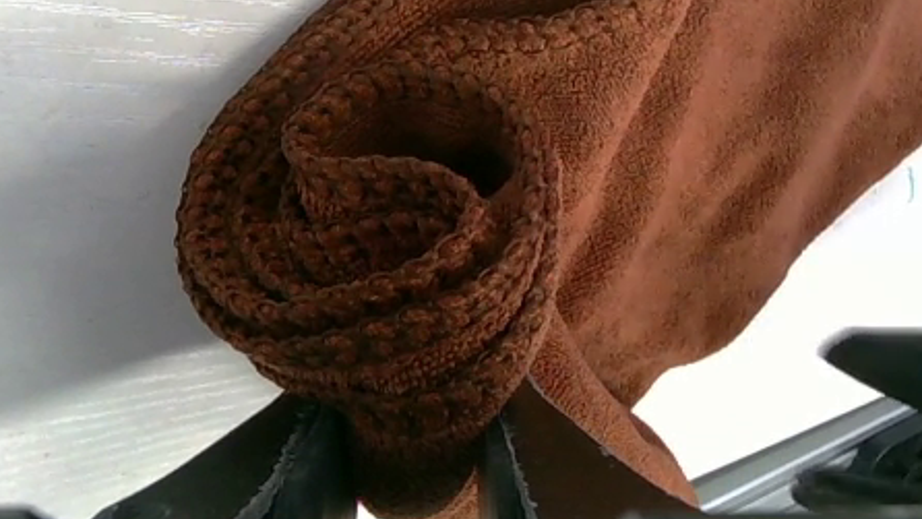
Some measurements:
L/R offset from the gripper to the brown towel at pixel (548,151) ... right: 0.8 inches
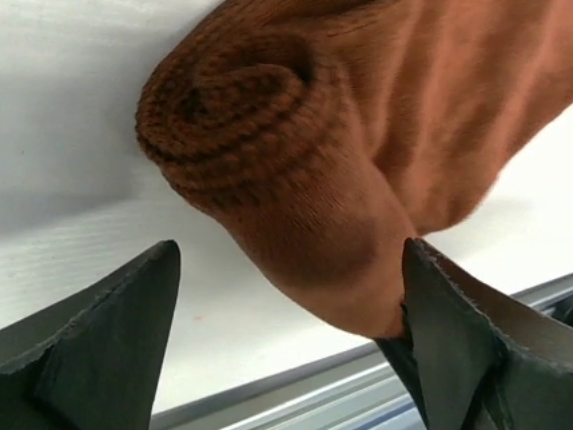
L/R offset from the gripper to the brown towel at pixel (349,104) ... right: 0.6 inches
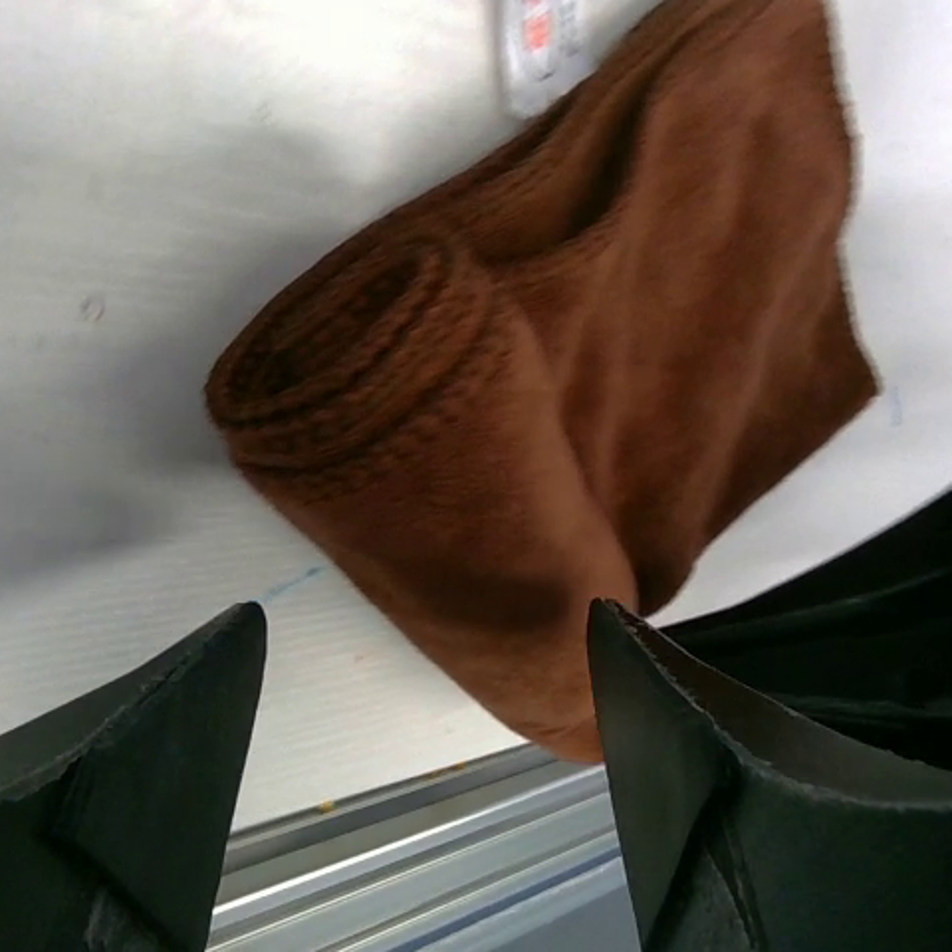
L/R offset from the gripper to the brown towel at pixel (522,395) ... right: 0.7 inches
